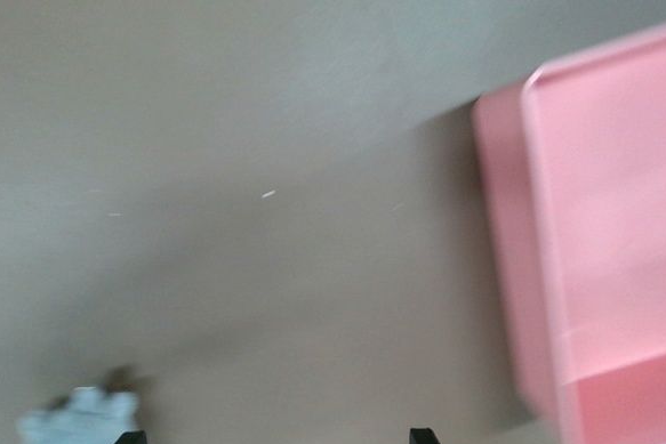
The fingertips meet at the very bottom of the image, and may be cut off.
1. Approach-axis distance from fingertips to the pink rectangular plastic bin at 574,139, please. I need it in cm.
~23.4 cm
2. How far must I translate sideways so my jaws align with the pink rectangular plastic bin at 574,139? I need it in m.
0.244 m right
